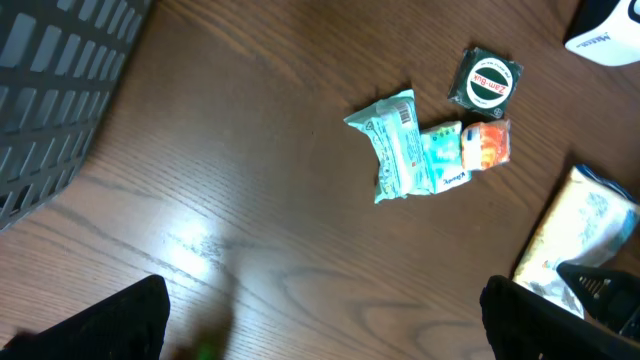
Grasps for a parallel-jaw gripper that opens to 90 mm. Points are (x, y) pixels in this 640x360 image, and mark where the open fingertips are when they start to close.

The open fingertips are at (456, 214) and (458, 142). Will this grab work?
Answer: No

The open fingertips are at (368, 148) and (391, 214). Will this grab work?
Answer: No

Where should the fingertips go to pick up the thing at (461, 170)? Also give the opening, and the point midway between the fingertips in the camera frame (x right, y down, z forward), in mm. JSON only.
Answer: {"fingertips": [[445, 117], [446, 192]], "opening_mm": 90, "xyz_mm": [146, -29, 383]}

